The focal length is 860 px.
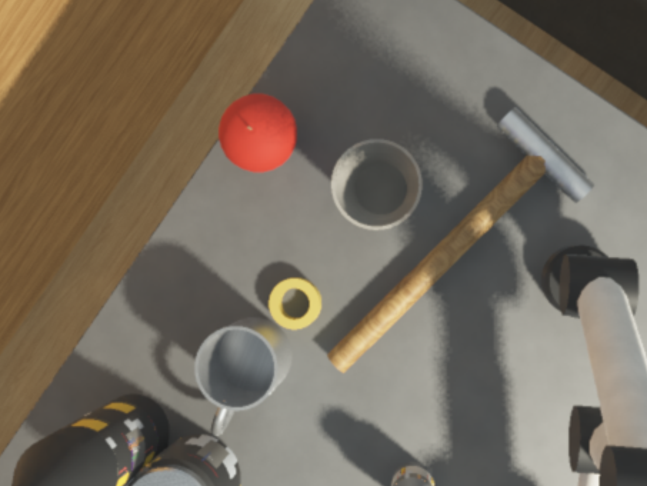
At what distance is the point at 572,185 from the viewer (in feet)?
2.724

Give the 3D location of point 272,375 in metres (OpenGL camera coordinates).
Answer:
(-0.052, -0.135, -0.890)

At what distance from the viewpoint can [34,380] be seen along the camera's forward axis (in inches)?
70.44

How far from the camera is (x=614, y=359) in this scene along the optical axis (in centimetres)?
62.9

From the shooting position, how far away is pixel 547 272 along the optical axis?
828 mm

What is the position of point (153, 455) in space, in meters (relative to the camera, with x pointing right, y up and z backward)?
(-0.166, -0.208, -0.862)

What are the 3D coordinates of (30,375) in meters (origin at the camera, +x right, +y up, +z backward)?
(-0.592, -0.267, -1.790)

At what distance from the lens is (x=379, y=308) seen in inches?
33.80

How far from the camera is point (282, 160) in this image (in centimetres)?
84.6

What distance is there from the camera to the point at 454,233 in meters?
0.848

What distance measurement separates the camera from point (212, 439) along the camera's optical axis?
2.912 feet

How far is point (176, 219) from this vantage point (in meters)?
0.903
